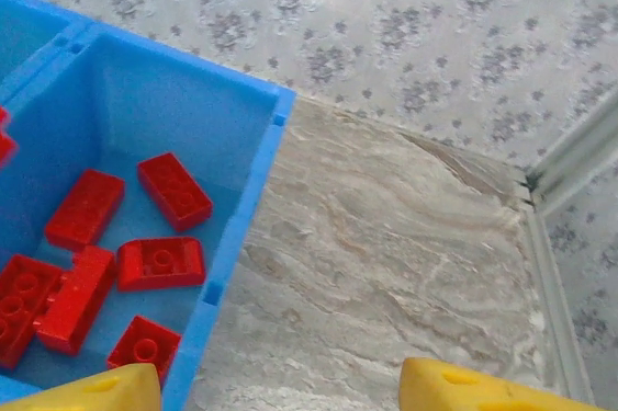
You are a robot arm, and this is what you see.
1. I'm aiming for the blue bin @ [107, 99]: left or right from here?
left
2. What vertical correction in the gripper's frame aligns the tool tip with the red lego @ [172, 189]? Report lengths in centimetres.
down: 5 centimetres
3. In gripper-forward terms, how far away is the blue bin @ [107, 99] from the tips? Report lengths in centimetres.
roughly 27 centimetres
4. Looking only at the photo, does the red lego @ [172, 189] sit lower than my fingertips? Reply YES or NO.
NO
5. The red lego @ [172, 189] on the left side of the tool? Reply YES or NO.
YES
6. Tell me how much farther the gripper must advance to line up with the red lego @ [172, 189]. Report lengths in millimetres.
roughly 256 millimetres
